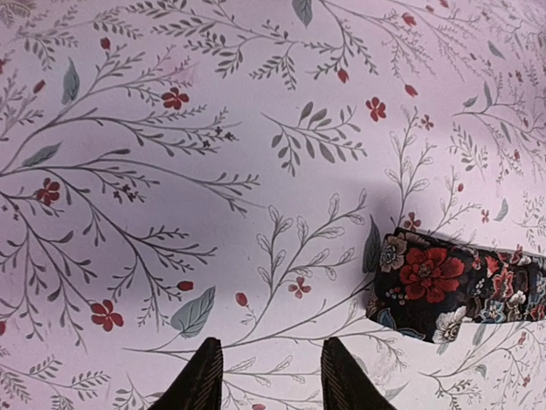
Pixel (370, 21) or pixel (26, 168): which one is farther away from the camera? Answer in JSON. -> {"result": "pixel (370, 21)"}
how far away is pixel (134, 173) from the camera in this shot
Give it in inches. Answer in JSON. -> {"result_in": 6}
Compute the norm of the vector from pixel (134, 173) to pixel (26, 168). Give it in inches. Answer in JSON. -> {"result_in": 3}
